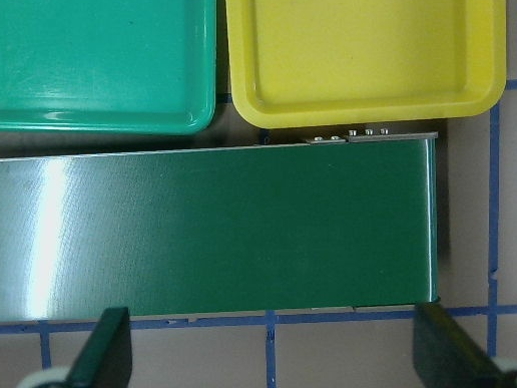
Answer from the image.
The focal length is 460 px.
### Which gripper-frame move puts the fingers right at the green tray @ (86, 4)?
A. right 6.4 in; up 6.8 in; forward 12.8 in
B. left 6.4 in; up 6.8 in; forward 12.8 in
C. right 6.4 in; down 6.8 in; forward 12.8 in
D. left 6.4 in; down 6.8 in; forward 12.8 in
B.

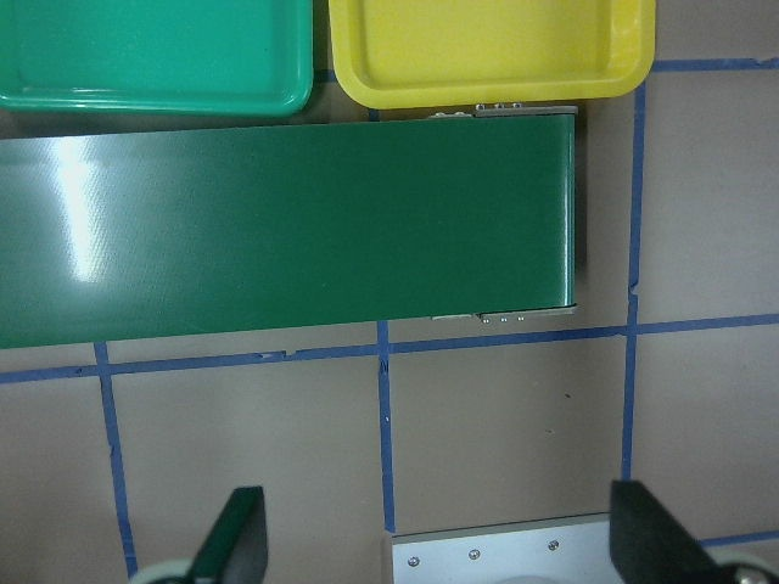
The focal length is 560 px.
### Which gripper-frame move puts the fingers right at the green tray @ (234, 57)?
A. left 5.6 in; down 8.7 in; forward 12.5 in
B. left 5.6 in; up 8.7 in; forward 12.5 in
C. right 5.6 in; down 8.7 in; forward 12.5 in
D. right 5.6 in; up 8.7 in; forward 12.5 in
B.

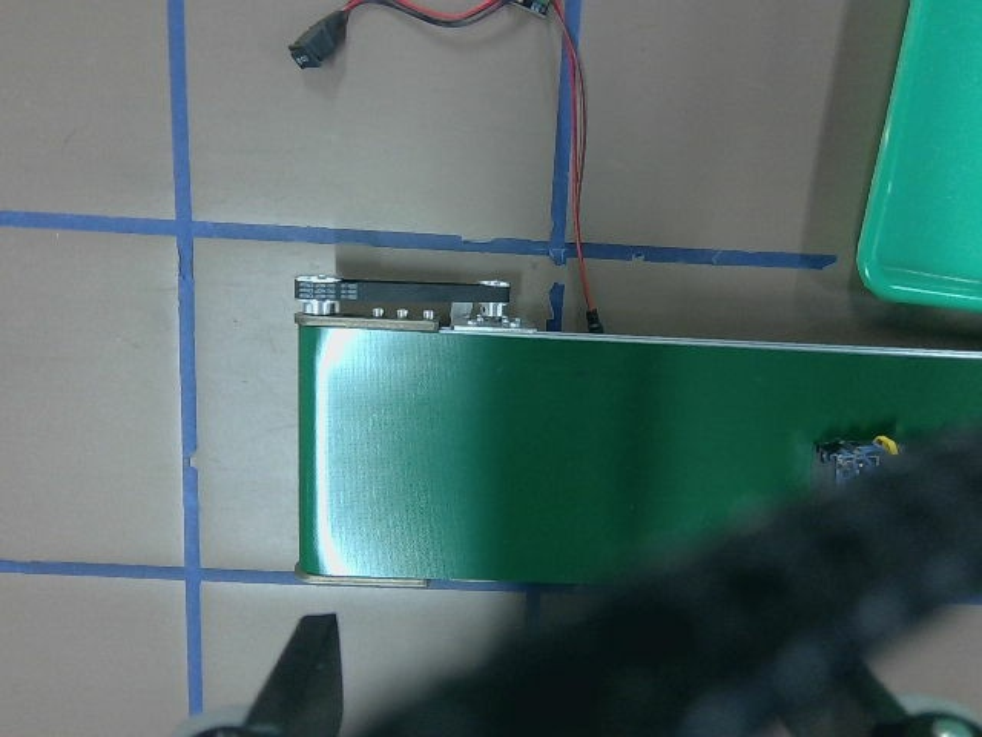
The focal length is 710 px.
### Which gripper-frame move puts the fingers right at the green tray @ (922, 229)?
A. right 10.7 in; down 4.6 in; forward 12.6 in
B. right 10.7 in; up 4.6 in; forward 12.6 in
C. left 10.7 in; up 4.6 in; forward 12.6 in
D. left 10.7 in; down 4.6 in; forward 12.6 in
B.

